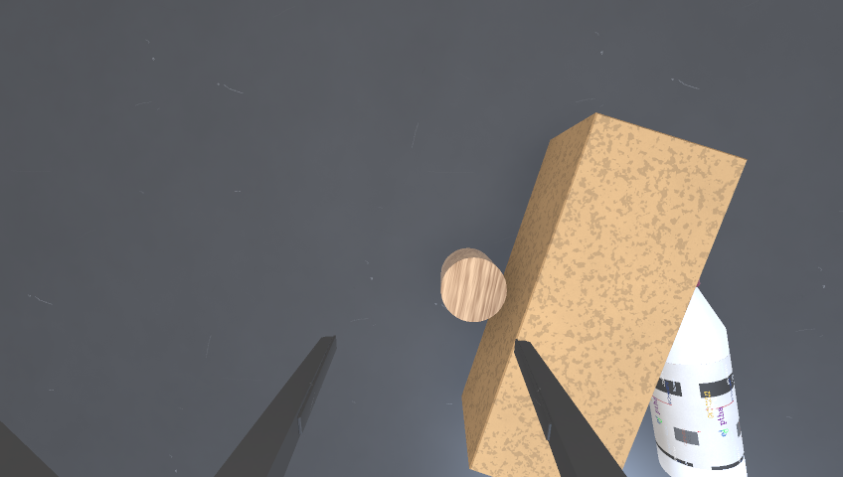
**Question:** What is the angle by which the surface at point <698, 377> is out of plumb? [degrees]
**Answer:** 75

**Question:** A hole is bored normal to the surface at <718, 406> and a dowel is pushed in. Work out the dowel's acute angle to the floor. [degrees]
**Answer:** 85

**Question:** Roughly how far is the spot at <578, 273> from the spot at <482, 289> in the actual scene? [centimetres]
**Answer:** 5.8

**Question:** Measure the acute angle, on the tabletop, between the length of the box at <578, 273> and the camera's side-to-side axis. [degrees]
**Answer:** 72

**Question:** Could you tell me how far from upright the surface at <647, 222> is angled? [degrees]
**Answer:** 90

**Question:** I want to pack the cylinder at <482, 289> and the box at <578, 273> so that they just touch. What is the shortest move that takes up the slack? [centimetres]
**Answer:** 0.5

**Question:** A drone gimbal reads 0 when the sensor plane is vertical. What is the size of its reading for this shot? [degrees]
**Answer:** 84

